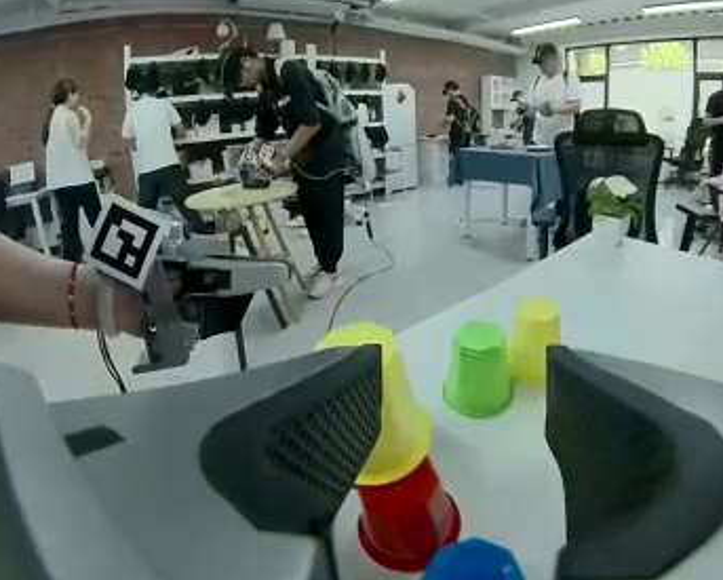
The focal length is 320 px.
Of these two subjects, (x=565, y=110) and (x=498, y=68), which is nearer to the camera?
(x=565, y=110)

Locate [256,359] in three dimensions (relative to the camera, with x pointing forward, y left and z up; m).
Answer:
(1.652, 0.512, -0.343)

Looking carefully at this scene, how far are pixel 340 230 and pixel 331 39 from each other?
10.598 ft

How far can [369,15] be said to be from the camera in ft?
10.801

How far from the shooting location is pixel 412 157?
4122 millimetres

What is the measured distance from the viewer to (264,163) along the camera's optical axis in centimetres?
164.2

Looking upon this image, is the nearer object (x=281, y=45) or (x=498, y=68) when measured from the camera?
(x=281, y=45)

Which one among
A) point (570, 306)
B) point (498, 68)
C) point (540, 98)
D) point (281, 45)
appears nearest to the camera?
point (570, 306)

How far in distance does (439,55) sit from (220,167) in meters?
3.672

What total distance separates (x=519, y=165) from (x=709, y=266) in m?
1.659

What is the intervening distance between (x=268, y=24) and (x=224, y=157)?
180.2 cm

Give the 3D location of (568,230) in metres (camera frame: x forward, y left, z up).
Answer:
(1.224, -0.919, 0.228)

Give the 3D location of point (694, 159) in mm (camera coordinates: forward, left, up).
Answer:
(2596, -4543, 1534)

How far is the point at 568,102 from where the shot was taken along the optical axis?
1792 mm

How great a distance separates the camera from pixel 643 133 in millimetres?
880

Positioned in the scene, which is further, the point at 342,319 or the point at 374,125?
the point at 374,125

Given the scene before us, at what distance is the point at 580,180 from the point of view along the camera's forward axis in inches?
43.88

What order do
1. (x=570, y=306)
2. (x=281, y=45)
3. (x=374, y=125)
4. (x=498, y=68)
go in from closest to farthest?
(x=570, y=306) → (x=281, y=45) → (x=374, y=125) → (x=498, y=68)

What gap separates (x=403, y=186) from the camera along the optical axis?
4134mm

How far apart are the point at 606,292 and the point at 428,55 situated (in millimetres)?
5124

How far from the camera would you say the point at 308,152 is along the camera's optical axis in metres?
1.739

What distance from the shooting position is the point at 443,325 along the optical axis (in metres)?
0.441

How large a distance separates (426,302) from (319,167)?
39.38 inches
